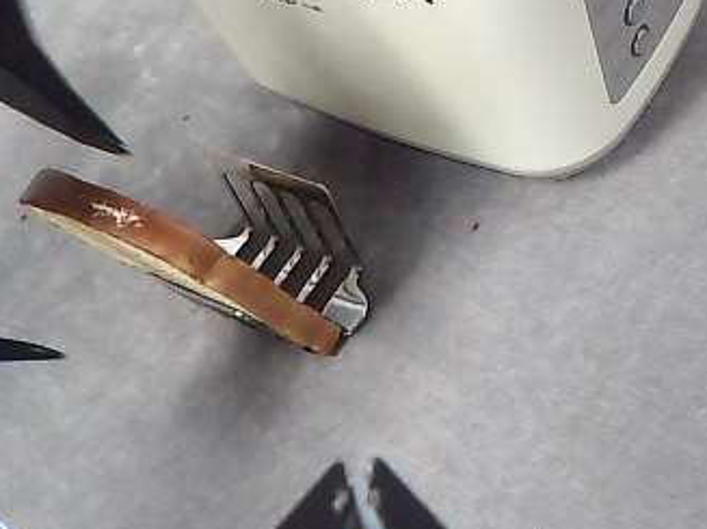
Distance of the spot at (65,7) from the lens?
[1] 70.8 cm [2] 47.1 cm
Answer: [1]
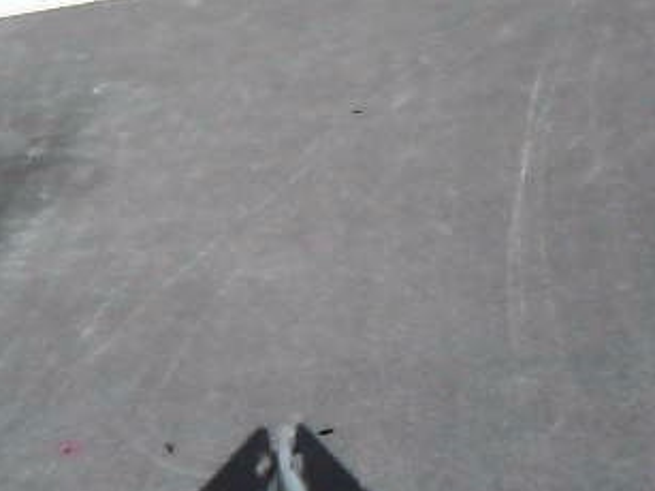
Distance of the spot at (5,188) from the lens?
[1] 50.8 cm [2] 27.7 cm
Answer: [1]
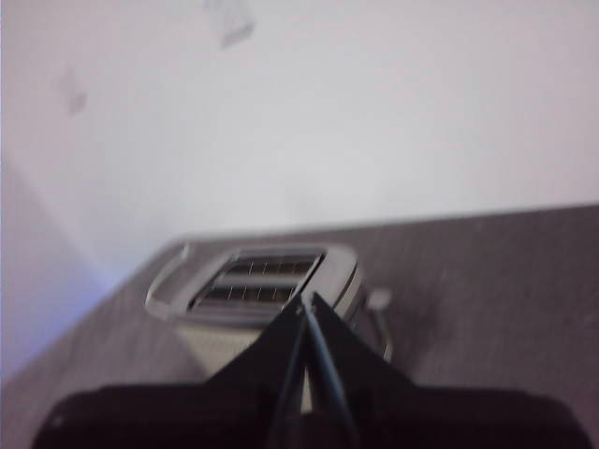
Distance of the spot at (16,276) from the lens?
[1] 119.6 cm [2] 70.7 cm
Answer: [1]
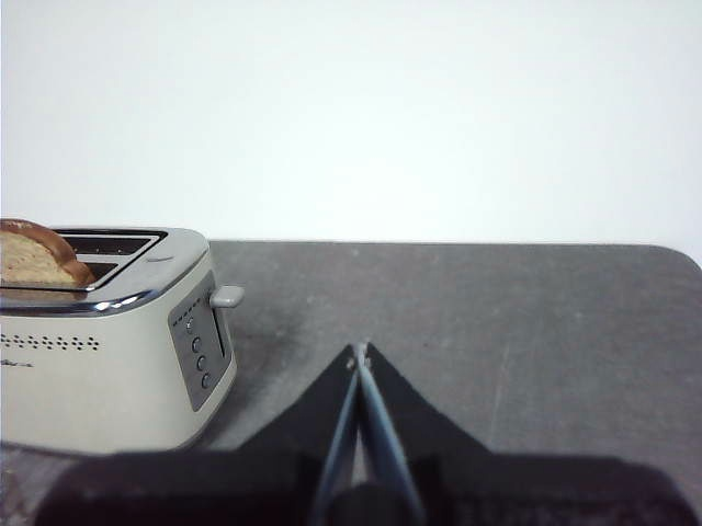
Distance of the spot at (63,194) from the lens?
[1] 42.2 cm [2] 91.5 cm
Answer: [2]
